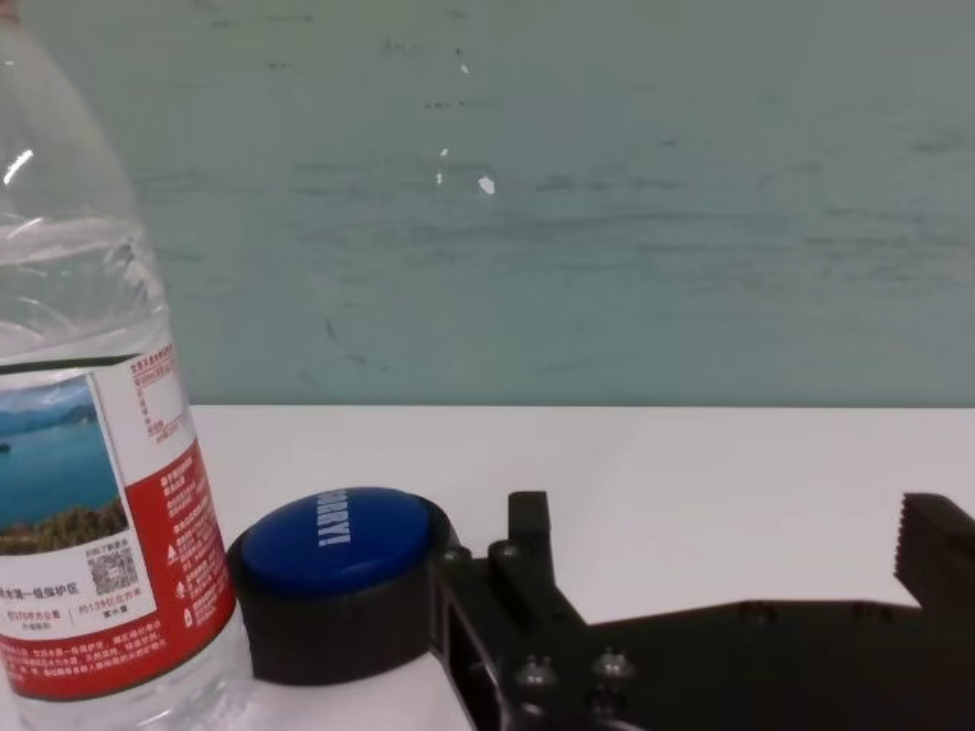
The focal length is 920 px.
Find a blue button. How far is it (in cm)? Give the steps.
Position in the image: (340, 541)
Edges: (241, 555), (428, 530)
Span in pixels = √((428 − 241)² + (555 − 530)²) = 189 px
Physical span ≈ 6.3 cm
Distance = focal length × physical span ÷ span in pixels = 920 × 6.3 ÷ 189 = 30.7 cm
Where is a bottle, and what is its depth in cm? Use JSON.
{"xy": [124, 638], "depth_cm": 23.8}
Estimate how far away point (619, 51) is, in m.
0.45
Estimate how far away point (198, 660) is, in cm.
25.5
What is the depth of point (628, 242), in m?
0.48
